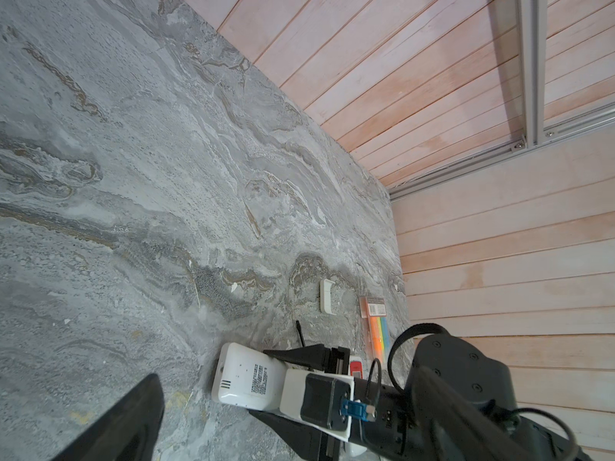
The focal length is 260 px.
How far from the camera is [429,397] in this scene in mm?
85

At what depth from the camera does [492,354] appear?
692 mm

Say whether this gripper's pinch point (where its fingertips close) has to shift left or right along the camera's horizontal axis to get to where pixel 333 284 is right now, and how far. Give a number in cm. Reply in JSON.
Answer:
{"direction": "right", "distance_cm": 5.5}

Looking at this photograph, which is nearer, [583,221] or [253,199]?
[253,199]

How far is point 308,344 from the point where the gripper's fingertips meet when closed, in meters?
0.320

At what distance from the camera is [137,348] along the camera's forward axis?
0.214m

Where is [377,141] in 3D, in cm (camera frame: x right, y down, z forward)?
(18.3, -22.2, 72.1)

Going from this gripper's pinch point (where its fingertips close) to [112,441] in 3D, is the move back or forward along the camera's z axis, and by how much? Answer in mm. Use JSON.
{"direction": "back", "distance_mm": 30}

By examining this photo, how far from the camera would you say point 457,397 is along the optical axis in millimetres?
79

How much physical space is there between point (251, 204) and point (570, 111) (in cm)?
81.0

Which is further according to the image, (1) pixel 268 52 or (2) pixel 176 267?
(1) pixel 268 52

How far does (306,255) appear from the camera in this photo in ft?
1.464

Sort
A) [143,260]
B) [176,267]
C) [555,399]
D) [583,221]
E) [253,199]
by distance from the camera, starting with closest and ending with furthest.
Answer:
[143,260], [176,267], [253,199], [555,399], [583,221]

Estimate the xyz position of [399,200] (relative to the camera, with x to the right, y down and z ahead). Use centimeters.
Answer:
(31.6, -9.5, 94.1)

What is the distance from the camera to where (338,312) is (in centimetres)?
47.8

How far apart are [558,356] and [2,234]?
3.104 ft

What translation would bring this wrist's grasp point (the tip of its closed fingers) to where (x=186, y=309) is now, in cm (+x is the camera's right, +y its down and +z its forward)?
(-11.7, 2.4, 16.5)

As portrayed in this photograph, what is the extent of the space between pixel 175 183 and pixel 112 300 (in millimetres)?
131

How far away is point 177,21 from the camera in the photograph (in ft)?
1.131

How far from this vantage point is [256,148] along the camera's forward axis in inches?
16.13

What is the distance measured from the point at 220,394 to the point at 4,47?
336mm

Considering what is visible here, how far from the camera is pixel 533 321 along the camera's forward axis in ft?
2.183

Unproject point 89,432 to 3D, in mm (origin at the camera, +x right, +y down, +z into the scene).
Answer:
(-58, 50, 63)

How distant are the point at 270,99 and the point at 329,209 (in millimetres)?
227

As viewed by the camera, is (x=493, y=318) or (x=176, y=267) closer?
(x=176, y=267)

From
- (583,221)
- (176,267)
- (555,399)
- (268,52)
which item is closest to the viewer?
(176,267)

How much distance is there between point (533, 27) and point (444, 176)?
16.93 inches
